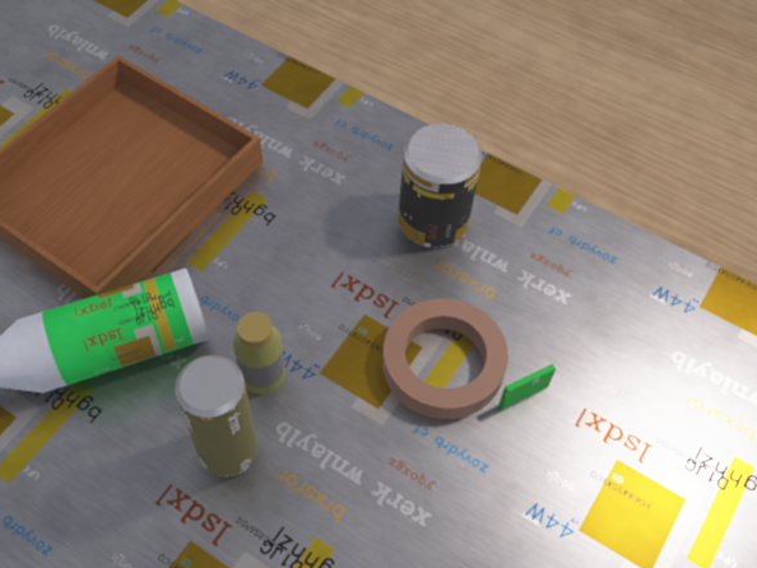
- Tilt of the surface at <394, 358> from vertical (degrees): 90
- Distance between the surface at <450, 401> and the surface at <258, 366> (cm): 17.4
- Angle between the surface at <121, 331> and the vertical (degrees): 51
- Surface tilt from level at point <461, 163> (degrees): 0
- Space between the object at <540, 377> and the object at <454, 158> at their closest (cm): 17.3
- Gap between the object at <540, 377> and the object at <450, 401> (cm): 0.7
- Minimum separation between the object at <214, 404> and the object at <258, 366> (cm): 3.3
